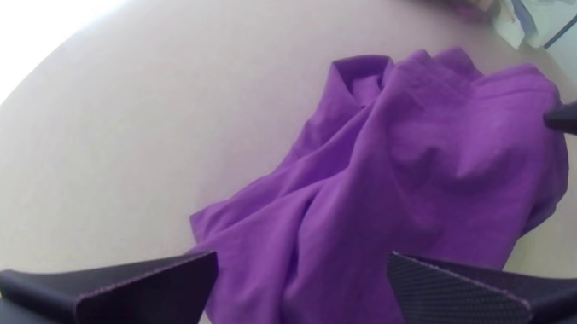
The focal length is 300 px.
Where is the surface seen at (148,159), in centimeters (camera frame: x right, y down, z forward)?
(-11.2, -0.3, 21.6)

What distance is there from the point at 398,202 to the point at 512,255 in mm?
197

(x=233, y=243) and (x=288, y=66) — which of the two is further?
(x=288, y=66)

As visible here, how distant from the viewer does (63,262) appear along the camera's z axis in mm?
179

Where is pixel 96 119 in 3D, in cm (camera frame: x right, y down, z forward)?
(-17.3, -4.1, 22.4)

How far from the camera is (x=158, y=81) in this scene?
24.1 cm

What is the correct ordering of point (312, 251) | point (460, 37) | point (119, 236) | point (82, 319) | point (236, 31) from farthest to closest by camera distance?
point (460, 37)
point (236, 31)
point (119, 236)
point (312, 251)
point (82, 319)

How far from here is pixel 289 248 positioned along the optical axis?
5.30 inches

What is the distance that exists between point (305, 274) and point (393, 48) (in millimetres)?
255

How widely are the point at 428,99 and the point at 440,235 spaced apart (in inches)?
3.30

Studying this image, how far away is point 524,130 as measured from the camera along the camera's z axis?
0.135 m

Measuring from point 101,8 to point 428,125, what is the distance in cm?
37.3

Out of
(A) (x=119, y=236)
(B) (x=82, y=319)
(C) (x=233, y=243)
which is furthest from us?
(A) (x=119, y=236)

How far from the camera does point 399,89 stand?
16.4 cm

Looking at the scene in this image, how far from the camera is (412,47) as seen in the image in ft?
0.942

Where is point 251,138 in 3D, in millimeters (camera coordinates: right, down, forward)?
(-29, -19, 230)

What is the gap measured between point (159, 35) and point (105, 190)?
0.531 feet

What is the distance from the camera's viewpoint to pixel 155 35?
0.260 meters

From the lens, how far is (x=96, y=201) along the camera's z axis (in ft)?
0.657

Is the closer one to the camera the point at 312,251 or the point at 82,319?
the point at 82,319

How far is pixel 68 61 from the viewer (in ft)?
0.798

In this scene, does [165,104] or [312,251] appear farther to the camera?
[165,104]
